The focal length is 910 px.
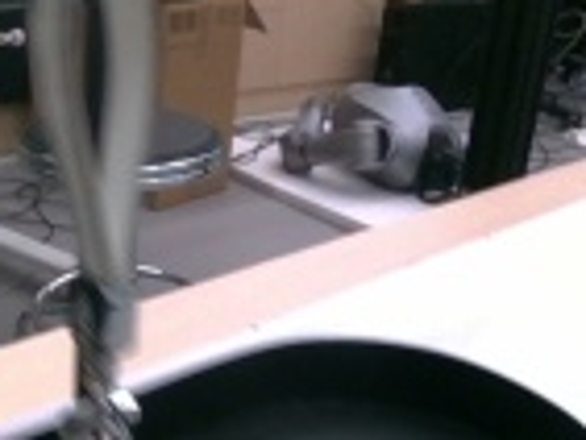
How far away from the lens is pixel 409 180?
8.477 ft

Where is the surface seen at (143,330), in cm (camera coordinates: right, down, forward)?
(-7.7, 5.7, 45.3)

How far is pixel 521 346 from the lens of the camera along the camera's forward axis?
0.439 metres

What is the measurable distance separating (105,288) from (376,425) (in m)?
0.185

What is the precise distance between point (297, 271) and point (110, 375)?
0.328 metres

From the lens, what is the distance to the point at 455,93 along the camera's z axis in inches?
137.69

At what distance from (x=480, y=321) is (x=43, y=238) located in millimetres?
1809

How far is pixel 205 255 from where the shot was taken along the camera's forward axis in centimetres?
213.5

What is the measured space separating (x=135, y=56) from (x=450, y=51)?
11.048ft

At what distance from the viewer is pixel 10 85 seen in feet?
7.515

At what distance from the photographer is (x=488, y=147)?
1539 mm

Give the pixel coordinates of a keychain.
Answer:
(89, 296)

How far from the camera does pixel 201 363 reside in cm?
33.1

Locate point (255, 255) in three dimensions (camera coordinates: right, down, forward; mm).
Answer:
(-93, 88, 2156)

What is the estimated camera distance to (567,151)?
331.2 cm
